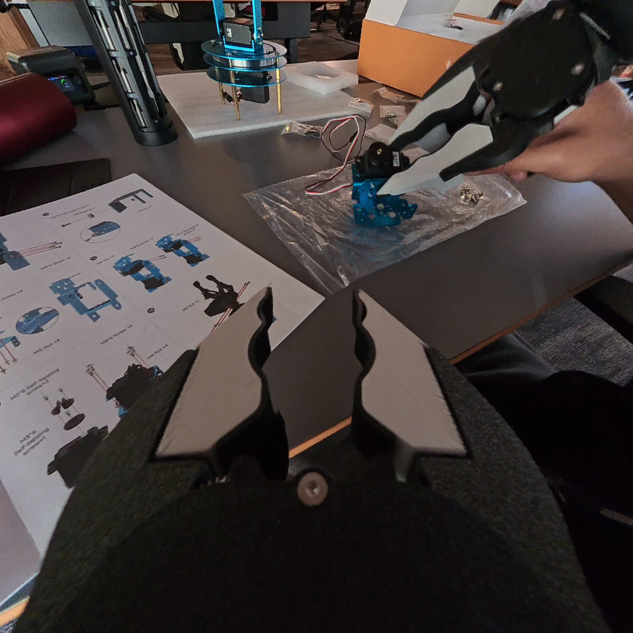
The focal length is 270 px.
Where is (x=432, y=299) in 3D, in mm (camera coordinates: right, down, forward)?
(101, -15, 232)

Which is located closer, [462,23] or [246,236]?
[246,236]

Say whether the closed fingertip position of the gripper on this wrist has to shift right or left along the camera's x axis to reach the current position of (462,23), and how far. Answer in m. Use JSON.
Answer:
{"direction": "right", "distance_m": 0.358}

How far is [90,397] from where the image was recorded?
164 millimetres

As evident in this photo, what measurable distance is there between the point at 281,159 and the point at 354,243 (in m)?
0.19

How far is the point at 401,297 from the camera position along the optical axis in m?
0.23

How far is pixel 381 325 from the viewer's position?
4.13 inches

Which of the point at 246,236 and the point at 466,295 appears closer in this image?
the point at 466,295

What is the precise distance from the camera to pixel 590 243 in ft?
0.95

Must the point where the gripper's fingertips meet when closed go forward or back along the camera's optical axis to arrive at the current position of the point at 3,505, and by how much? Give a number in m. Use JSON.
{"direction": "back", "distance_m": 0.021}

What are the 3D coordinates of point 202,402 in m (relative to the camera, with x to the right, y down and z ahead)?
(-0.031, 0.024, 0.073)

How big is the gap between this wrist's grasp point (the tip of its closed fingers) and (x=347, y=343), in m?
0.07

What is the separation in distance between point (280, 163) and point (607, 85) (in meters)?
0.31

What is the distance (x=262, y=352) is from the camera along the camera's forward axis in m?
0.10

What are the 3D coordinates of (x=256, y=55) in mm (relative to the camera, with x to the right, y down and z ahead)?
(-82, -362, 368)

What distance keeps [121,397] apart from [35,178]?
1.025 feet

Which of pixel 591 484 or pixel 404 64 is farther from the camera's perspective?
pixel 404 64

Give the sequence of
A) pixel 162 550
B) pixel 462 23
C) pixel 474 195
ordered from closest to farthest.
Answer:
1. pixel 162 550
2. pixel 474 195
3. pixel 462 23

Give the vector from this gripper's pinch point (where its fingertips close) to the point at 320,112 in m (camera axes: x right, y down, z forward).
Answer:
(0.006, -0.330, 0.297)

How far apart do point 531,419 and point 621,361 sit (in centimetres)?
132.6

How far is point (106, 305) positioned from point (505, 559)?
0.841 ft

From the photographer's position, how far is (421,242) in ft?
0.90

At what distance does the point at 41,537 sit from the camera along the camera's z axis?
0.13 m

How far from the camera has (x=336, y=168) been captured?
1.147 ft

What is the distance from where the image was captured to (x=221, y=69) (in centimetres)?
38.3

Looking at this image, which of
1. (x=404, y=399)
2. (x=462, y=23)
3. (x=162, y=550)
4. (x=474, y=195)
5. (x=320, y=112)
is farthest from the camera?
(x=462, y=23)

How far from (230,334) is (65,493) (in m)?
0.13
